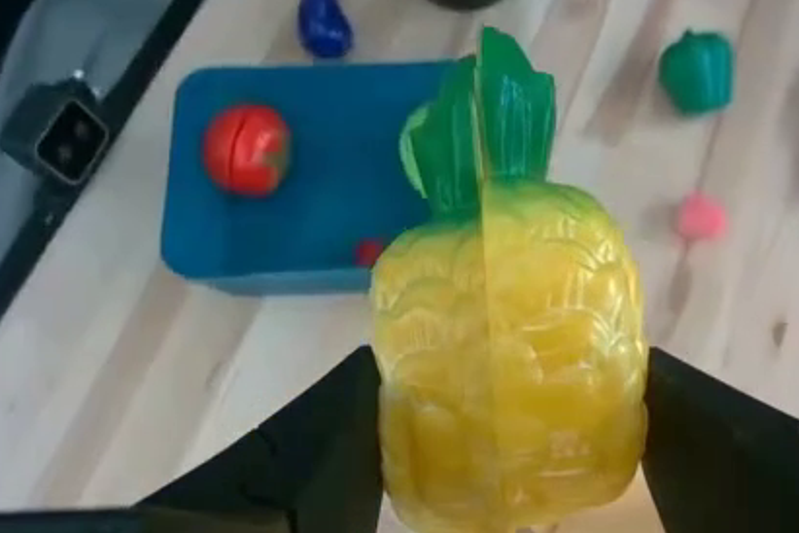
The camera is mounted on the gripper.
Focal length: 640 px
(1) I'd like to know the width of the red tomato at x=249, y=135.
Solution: about 47 mm
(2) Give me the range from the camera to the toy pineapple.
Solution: about 86 mm
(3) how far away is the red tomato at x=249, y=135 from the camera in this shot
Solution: about 364 mm
